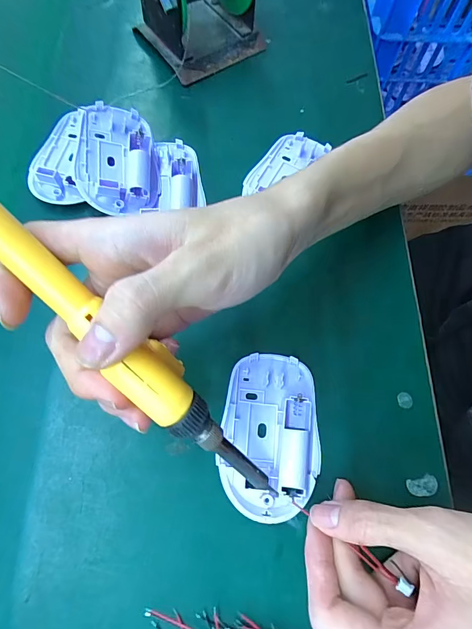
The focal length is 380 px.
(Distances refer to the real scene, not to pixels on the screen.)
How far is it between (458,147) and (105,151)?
0.258 meters

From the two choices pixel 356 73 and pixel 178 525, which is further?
pixel 356 73

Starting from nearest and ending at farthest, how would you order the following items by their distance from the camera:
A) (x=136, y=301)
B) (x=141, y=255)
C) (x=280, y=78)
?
(x=136, y=301), (x=141, y=255), (x=280, y=78)

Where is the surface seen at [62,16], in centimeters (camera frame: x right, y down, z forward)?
(-16.9, -29.0, 36.6)

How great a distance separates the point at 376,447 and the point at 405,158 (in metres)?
0.185

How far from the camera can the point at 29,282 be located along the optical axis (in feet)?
0.506

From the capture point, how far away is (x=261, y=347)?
25.7 centimetres

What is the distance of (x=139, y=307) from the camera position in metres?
0.129

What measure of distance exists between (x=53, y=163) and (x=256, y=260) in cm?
22.3

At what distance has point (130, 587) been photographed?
206 mm

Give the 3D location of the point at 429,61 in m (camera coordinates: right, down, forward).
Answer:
(0.264, -0.346, 0.514)

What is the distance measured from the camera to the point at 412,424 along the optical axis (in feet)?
0.810

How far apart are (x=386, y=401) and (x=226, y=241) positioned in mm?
170

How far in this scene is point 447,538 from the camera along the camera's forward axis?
0.167 meters

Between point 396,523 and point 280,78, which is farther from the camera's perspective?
point 280,78

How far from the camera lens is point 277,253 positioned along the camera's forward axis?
16.5 centimetres

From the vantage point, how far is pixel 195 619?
201 mm

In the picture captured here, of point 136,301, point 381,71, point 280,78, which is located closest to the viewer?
point 136,301

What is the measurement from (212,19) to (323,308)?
29.5 centimetres

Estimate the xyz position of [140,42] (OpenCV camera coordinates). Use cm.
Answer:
(-8.8, -25.0, 34.6)

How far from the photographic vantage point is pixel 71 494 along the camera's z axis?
0.719 feet

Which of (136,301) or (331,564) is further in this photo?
(331,564)

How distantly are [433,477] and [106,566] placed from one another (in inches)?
7.88
